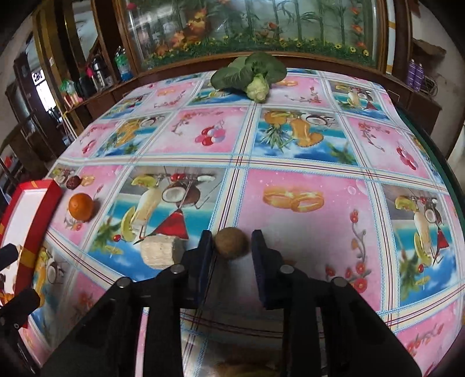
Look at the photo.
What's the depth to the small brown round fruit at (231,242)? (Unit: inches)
4.4 in
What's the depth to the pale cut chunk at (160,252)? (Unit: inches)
4.2 in
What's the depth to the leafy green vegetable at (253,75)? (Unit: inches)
10.2 in
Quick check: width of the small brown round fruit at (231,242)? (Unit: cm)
2.3 cm
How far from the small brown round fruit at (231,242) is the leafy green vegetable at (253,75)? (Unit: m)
0.276 m
